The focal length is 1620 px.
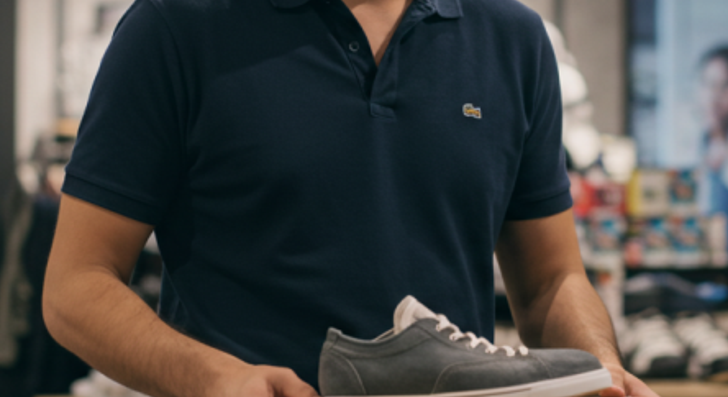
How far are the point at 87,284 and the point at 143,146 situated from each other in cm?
13

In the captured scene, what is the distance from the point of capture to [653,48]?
30.0 ft

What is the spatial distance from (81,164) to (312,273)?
23 cm

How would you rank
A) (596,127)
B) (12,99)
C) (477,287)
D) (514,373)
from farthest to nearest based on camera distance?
(596,127) > (12,99) > (477,287) > (514,373)

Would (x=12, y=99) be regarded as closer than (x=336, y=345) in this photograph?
No

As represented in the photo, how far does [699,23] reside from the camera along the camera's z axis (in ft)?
30.3

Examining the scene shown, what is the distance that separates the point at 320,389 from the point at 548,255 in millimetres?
410

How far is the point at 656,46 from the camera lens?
360 inches

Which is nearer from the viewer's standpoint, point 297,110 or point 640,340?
point 297,110

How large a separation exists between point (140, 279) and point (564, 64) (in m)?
2.28

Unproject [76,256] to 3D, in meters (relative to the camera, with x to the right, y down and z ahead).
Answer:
(-0.26, 0.05, 1.44)

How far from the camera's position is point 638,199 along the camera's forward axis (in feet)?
24.7

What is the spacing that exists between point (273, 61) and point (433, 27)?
180mm

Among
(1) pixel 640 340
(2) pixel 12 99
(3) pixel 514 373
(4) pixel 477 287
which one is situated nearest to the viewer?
(3) pixel 514 373

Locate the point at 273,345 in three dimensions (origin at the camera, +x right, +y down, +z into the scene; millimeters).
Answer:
(-81, 130, 1444)

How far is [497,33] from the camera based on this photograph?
1.63 meters

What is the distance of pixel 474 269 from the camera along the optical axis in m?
1.55

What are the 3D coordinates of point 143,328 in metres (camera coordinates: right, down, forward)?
(-0.19, 0.11, 1.39)

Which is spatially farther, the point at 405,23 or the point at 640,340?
the point at 640,340

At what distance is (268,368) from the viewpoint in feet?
4.26

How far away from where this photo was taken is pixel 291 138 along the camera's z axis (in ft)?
4.76

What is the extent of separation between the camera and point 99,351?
141 centimetres

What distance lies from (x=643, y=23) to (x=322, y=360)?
8044mm
